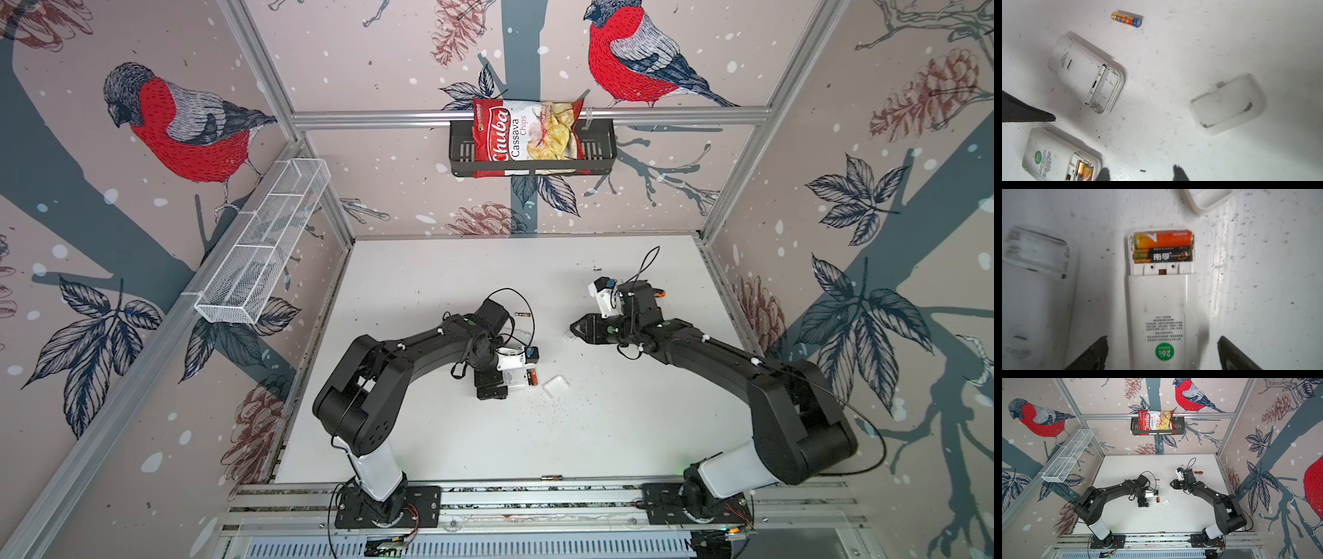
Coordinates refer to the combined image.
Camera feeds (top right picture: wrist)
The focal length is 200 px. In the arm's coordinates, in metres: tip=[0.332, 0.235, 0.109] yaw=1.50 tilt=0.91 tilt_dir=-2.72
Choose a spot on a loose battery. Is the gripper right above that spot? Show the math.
Loose battery: pixel (1126, 19)
Where the gripper would land: (1196, 155)
Offset right in the picture: about -0.067 m
Offset up in the picture: about 0.136 m
Picture right, in the arm's axes = (cos(yaw), sin(yaw)) = (cos(1.50), sin(1.50)) = (0.071, 0.997)
Picture up, in the arm's axes = (-sin(yaw), cos(yaw)) = (-0.997, 0.071)
Move = offset right * picture right + offset up * picture up = -0.067 * (0.071, 0.997) + 0.136 * (-0.997, 0.071) = (-0.140, -0.057) m
Goal = tip + move = (0.332, 0.235) + (-0.140, -0.057) = (0.192, 0.178) m
Length of the move = sqrt((-0.140)^2 + (-0.057)^2) = 0.151 m
Lined up (within 0.02 m)? 0.151 >= 0.02, so no
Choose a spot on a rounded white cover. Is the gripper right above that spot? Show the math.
Rounded white cover: pixel (1228, 104)
Where the gripper would land: (1196, 155)
Offset right in the picture: about 0.032 m
Offset up in the picture: about 0.037 m
Picture right, in the arm's axes = (cos(yaw), sin(yaw)) = (cos(1.50), sin(1.50)) = (0.071, 0.997)
Picture up, in the arm's axes = (-sin(yaw), cos(yaw)) = (-0.997, 0.071)
Move = offset right * picture right + offset up * picture up = 0.032 * (0.071, 0.997) + 0.037 * (-0.997, 0.071) = (-0.035, 0.035) m
Goal = tip + move = (0.332, 0.235) + (-0.035, 0.035) = (0.297, 0.270) m
Length of the move = sqrt((-0.035)^2 + 0.035^2) = 0.049 m
Lined up (within 0.02 m)? 0.049 >= 0.02, so no
